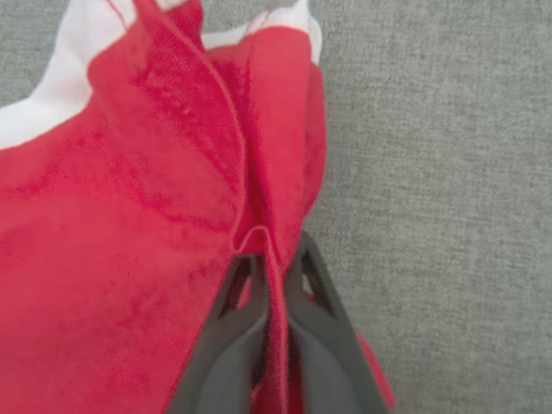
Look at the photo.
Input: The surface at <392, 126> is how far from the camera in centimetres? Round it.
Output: 14 cm.
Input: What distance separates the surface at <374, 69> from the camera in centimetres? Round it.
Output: 15 cm.
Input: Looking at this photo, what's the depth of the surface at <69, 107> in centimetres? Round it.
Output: 15 cm.
